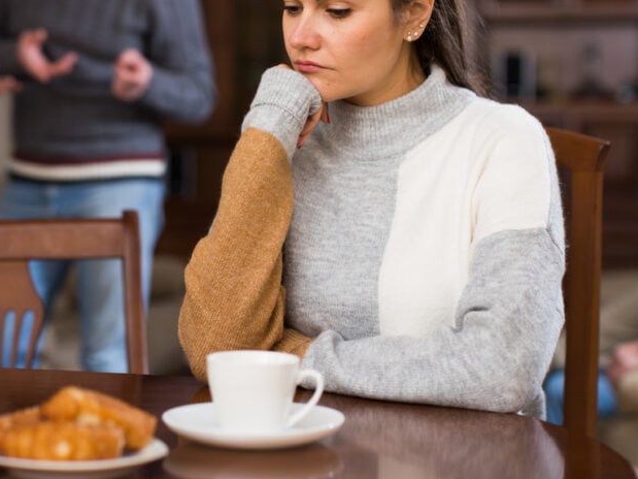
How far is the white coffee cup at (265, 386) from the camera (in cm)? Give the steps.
Edge pixels: (208, 388), (324, 388)
Real span ≈ 8.5 cm
Apparent span = 324 − 208 = 116 px
Focal length ≈ 1190 px
Distance from the camera = focal length × real span ÷ apparent span = 1190 × 8.5 ÷ 116 = 87.2 cm
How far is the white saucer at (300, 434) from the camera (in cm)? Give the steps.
Edge pixels: (161, 422), (343, 426)
Real span ≈ 13.3 cm
Apparent span = √((343 − 161)² + (426 − 422)²) = 182 px
Distance from the camera = focal length × real span ÷ apparent span = 1190 × 13.3 ÷ 182 = 87.0 cm
